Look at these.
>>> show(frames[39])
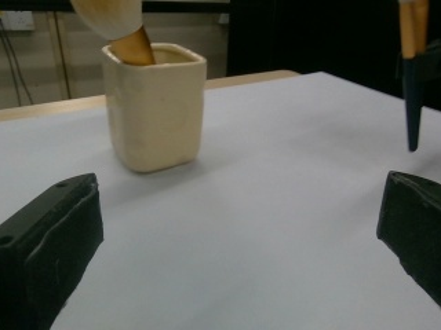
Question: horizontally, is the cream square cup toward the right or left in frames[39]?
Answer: Left.

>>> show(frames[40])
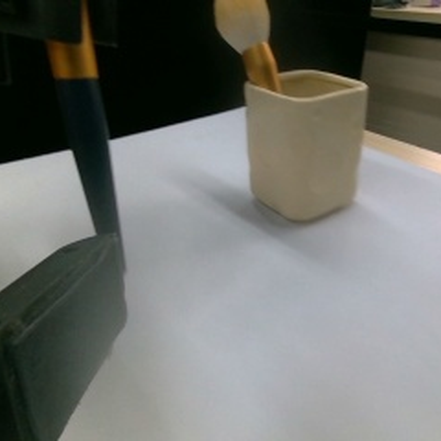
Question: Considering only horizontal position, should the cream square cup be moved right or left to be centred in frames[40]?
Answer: Left.

